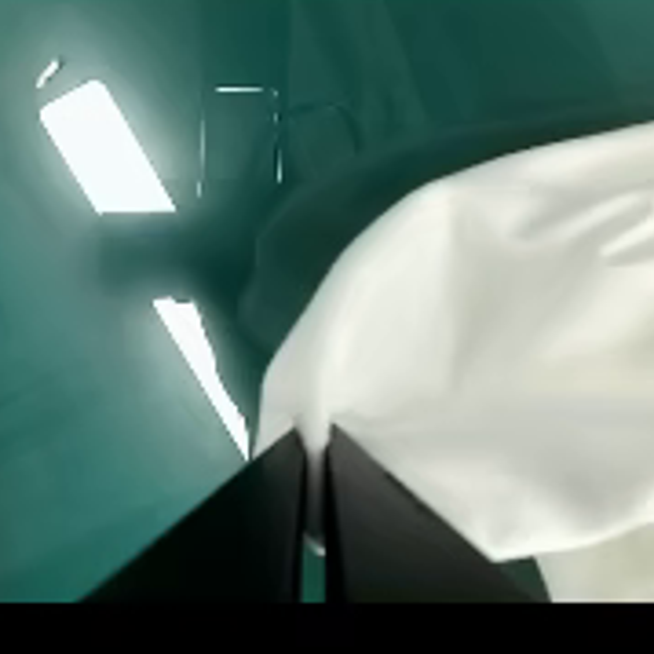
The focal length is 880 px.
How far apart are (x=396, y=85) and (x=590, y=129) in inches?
1.90

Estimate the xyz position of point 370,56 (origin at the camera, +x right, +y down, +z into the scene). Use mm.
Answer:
(10, -63, 202)

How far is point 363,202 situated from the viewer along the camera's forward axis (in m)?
0.210

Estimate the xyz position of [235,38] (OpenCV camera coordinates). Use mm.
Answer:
(-21, -66, 199)

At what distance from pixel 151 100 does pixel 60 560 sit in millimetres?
123

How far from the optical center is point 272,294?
21.6cm

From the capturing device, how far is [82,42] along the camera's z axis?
0.197 metres

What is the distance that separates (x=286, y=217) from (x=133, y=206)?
0.037 metres

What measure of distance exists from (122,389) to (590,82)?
0.136m

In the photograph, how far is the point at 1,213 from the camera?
0.679 ft

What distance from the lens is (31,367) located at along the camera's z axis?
219mm

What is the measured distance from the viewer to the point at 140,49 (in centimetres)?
19.8

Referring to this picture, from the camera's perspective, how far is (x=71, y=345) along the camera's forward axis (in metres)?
0.217

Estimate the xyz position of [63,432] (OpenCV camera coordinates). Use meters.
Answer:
(-0.067, 0.027, 0.224)

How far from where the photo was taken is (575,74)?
0.676 feet

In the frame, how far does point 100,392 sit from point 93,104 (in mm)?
71

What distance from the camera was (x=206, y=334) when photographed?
0.717 feet

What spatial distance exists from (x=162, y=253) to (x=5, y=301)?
0.040 m
